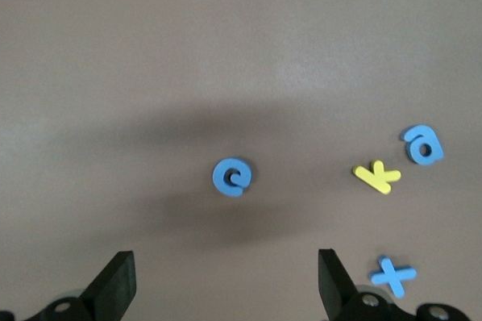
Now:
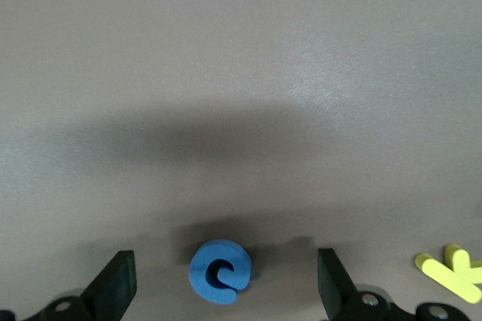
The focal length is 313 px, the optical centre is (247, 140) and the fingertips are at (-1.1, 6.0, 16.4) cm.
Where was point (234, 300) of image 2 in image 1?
[241, 194]
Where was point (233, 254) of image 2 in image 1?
[240, 165]
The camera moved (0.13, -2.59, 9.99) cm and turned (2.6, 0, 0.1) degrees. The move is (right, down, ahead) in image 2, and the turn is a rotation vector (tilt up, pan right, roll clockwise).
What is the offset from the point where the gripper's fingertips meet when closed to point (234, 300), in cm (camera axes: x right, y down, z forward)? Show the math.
In image 1: (241, 194)
Lens distortion: small
Without the rotation = (241, 194) rotated by (-2.6, 0, -0.1) degrees = (241, 209)
Shift in y = 209 − 300 = -91 px
Pixels from centre = 209 − 140 = 69 px
Depth = (focal length × move down − pixels from centre × move ahead) ÷ shift = (313 × (-2.59) − 69 × 9.99) ÷ (-91) = (-810.67 − 689.31) ÷ (-91) = -1499.98 ÷ (-91) = 16.5 cm
Right of the camera = (x − centre x) × depth ÷ focal length = (234 − 247) × 16.5 ÷ 313 = -0.7 cm
Down from the camera = (y − centre y) × depth ÷ focal length = (300 − 140) × 16.5 ÷ 313 = 8.4 cm
Offset = (right, down, depth) − fingertips = (-0.7, 8.4, 16.5) − (-1.1, 6.0, 16.4) = (0.4, 2.4, 0.1) cm
Between the fingers? no
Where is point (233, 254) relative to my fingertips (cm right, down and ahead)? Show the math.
In image 1: (240, 165)
Lens distortion: small
Without the rotation = (240, 165) rotated by (-2.6, 0, -0.1) degrees = (240, 179)
Shift in y = 179 − 254 = -75 px
Pixels from centre = 179 − 140 = 39 px
Depth = (focal length × move down − pixels from centre × move ahead) ÷ shift = (313 × (-2.59) − 39 × 9.99) ÷ (-75) = (-810.67 − 389.61) ÷ (-75) = -1200.28 ÷ (-75) = 16.0 cm
Right of the camera = (x − centre x) × depth ÷ focal length = (233 − 247) × 16.0 ÷ 313 = -0.7 cm
Down from the camera = (y − centre y) × depth ÷ focal length = (254 − 140) × 16.0 ÷ 313 = 5.8 cm
Offset = (right, down, depth) − fingertips = (-0.7, 5.8, 16.0) − (-1.1, 6.0, 16.4) = (0.4, -0.2, -0.4) cm
Between the fingers? yes
